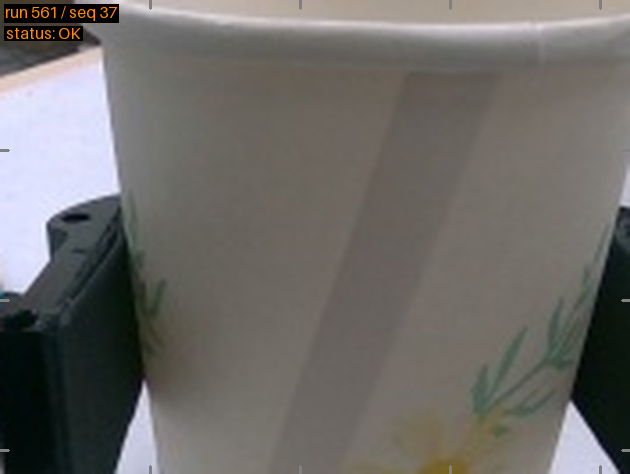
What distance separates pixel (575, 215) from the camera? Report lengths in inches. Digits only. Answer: 3.0
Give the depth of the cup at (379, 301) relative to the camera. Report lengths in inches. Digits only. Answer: 2.8
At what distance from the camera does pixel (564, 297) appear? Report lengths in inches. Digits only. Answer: 3.1
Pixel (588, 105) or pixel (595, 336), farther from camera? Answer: pixel (595, 336)
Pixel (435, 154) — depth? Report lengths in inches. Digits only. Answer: 2.6
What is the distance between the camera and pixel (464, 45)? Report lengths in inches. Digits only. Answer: 2.5
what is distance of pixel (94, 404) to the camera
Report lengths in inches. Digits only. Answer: 3.2
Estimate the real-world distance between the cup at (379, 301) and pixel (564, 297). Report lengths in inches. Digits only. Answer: 0.8
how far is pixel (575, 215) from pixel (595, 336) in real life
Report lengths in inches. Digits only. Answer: 1.1
